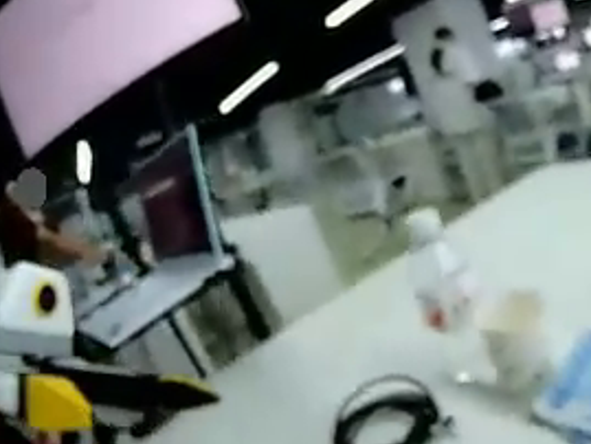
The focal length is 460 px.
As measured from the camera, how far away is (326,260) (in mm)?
2374

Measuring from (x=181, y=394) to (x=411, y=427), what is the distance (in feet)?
0.671

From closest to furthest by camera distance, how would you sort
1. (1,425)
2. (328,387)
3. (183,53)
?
(1,425) < (328,387) < (183,53)

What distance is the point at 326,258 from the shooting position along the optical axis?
237.5 centimetres

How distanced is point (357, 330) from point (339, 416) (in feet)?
0.789

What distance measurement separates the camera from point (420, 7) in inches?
194.51

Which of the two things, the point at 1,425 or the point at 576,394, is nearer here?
the point at 1,425

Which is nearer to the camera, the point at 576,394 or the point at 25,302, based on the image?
the point at 25,302

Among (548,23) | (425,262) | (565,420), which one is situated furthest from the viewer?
(548,23)

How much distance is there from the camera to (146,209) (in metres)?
1.024

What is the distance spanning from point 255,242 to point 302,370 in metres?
1.622

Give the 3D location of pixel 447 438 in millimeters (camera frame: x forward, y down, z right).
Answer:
(363, 191, 129)

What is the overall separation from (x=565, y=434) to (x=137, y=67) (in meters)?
0.834

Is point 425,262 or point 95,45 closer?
point 425,262

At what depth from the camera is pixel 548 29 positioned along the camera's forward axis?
2975 millimetres

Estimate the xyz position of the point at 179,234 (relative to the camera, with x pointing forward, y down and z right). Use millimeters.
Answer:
(906, 21, -232)

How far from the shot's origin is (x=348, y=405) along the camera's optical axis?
0.491 m

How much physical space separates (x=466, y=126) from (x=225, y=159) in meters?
3.425

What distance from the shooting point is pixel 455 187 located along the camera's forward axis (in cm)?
410.1

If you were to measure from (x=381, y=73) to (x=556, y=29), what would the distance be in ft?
8.760

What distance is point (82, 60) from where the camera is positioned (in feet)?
2.667

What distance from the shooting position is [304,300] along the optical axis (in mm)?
2308

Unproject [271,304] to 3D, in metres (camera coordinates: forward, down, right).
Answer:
(2.227, 0.394, -0.120)
